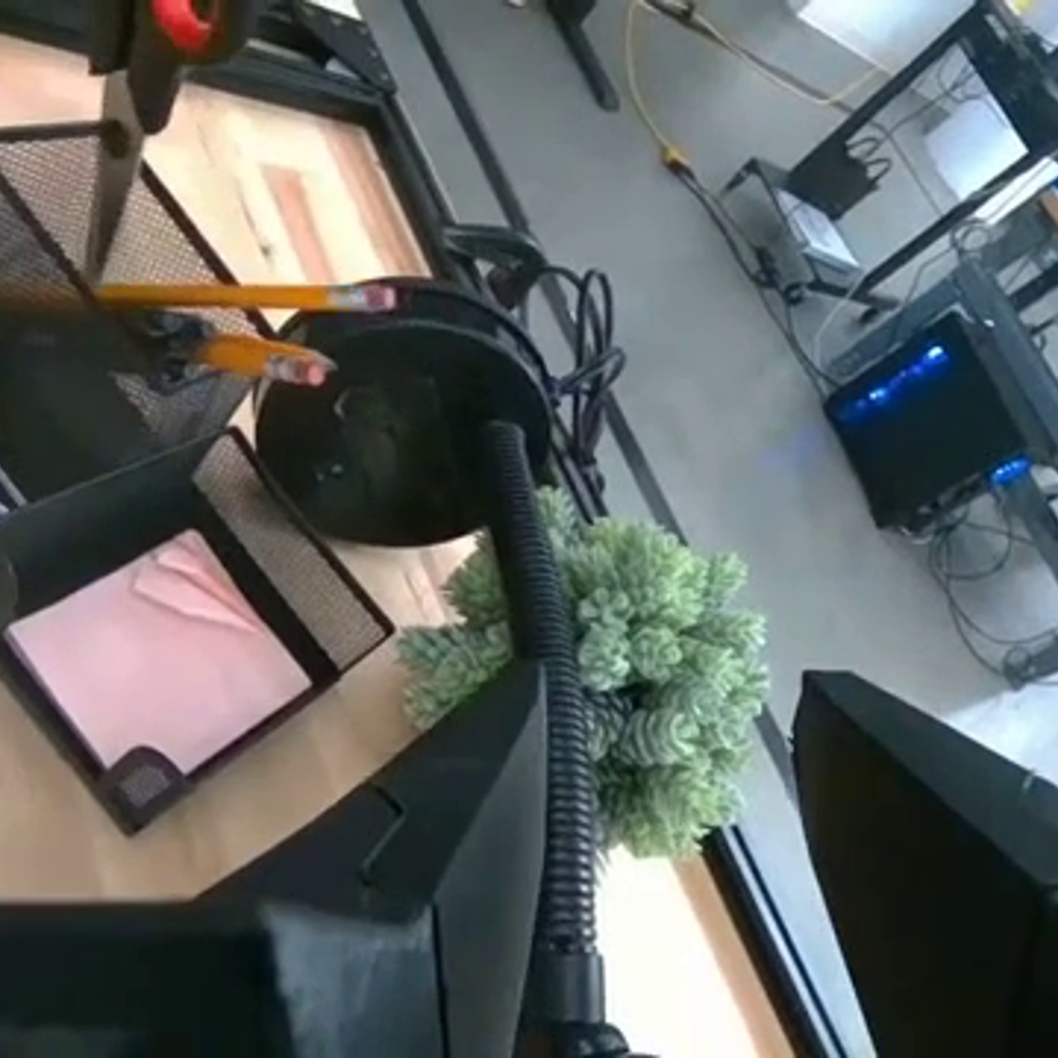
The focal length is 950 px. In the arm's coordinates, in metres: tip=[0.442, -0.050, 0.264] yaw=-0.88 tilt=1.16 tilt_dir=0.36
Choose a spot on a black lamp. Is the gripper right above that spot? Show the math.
Black lamp: at (418, 445)
Spot straight below the gripper: below the image
Error right in the image ≈ 0.042 m
Error up in the image ≈ 0.217 m
Image right, in the arm's axes = (cos(yaw), sin(yaw)) = (cos(-0.88), sin(-0.88)) = (0.637, -0.771)
Image up, in the arm's axes = (-sin(yaw), cos(yaw)) = (0.771, 0.637)
Move = error right · image right + error up · image up = 0.042 · (0.637, -0.771) + 0.217 · (0.771, 0.637) = (0.194, 0.106) m
Target = tip + move = (0.442, -0.050) + (0.194, 0.106) = (0.636, 0.056) m
Length of the move = √(0.194² + 0.106²) = 0.221 m
Lined up (within 0.02 m)? 0.221 ≥ 0.02, so no
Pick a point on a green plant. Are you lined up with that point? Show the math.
Green plant: at (618, 662)
Spot straight below the gripper: below the image
Error right in the image ≈ 0.105 m
Error up in the image ≈ 0.114 m
Image right, in the arm's axes = (cos(yaw), sin(yaw)) = (cos(-0.88), sin(-0.88)) = (0.637, -0.771)
Image up, in the arm's axes = (-sin(yaw), cos(yaw)) = (0.771, 0.637)
Move = error right · image right + error up · image up = 0.105 · (0.637, -0.771) + 0.114 · (0.771, 0.637) = (0.155, -0.008) m
Target = tip + move = (0.442, -0.050) + (0.155, -0.008) = (0.597, -0.058) m
Length of the move = √(0.155² + (-0.008)²) = 0.155 m
Lined up (within 0.02 m)? 0.155 ≥ 0.02, so no
